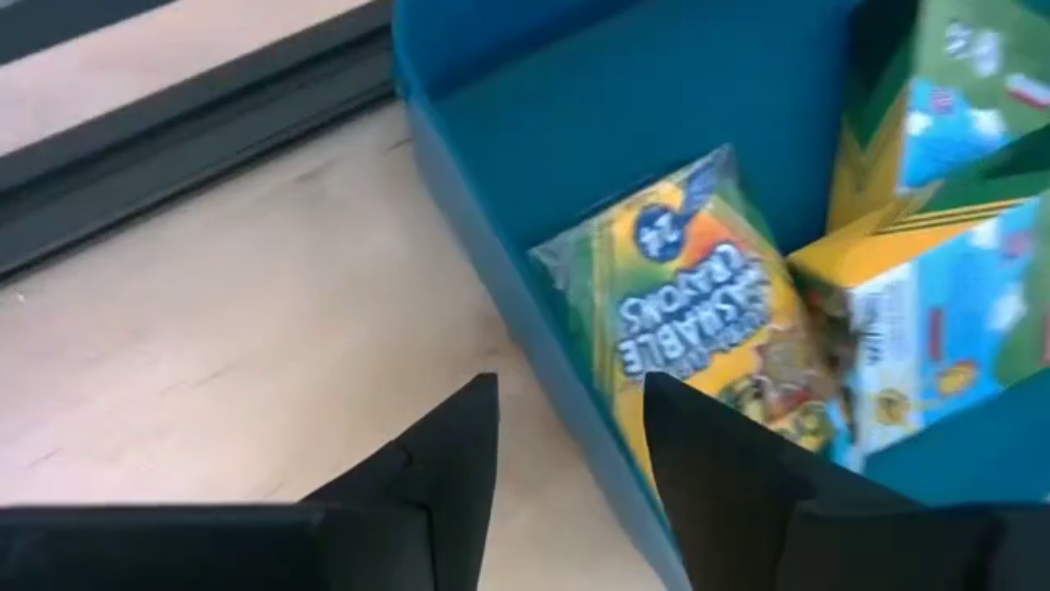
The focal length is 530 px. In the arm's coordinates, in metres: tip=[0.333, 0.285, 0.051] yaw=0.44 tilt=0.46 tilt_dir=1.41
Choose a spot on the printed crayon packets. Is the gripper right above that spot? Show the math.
Printed crayon packets: pixel (698, 312)
Where the gripper would land: (509, 366)
Gap right in the image ≈ 0.044 m
Gap up in the image ≈ 0.017 m
Image right, in the arm's axes = (cos(yaw), sin(yaw)) = (cos(0.44), sin(0.44)) = (0.905, 0.426)
Image up, in the arm's axes = (-sin(yaw), cos(yaw)) = (-0.426, 0.905)
Move = gap right × image right + gap up × image up = 0.044 × (0.905, 0.426) + 0.017 × (-0.426, 0.905) = (0.033, 0.034) m
Goal = tip + move = (0.333, 0.285) + (0.033, 0.034) = (0.366, 0.319) m
Distance to move = √(0.033² + 0.034²) = 0.047 m
Lined up (within 0.02 m)? 0.047 ≥ 0.02, so no
